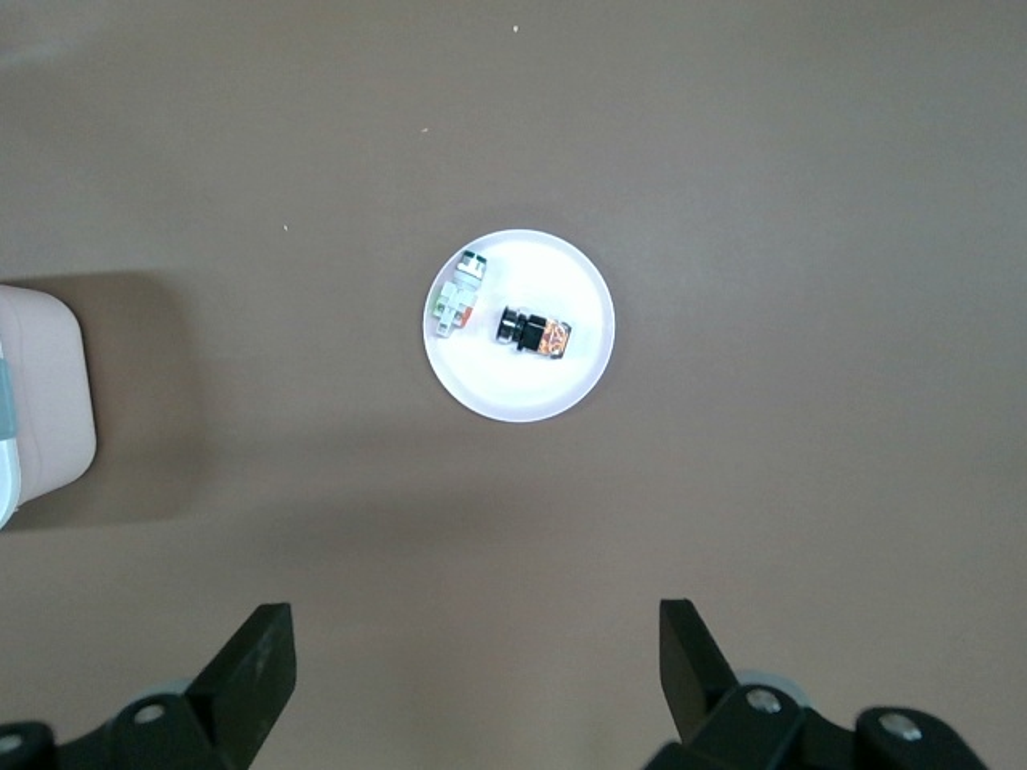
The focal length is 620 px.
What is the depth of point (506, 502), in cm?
62.9
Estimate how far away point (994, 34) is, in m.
0.573
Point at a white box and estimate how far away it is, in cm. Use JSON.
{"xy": [44, 384], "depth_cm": 55.5}
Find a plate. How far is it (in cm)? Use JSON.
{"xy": [536, 273], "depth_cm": 60.5}
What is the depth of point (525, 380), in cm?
61.6
